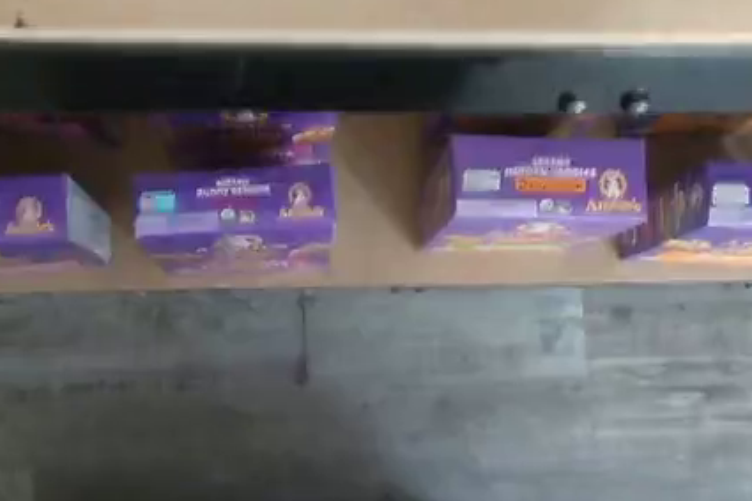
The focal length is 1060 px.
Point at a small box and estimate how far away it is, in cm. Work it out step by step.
Location: (236, 220)
Endpoints: (134, 228), (334, 216)
Span in pixels = √((334 − 134)² + (228 − 216)²) = 200 px
True span ≈ 13.7 cm
Distance = focal length × true span ÷ span in pixels = 1060 × 13.7 ÷ 200 = 72.6 cm
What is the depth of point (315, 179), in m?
0.741
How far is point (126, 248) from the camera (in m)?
0.935
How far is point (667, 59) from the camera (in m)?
0.316
